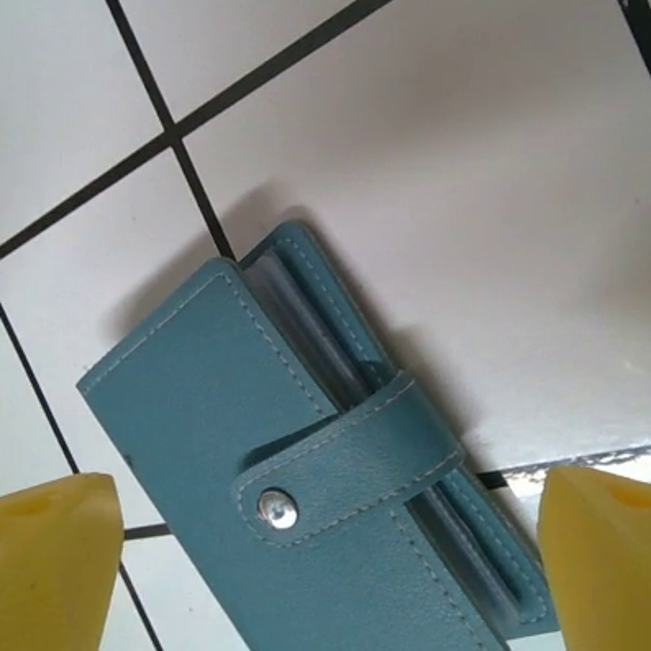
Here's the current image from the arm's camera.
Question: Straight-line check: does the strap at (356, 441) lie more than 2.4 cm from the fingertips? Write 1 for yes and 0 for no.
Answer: 1

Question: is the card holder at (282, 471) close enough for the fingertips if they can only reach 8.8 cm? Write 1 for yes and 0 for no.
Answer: 1

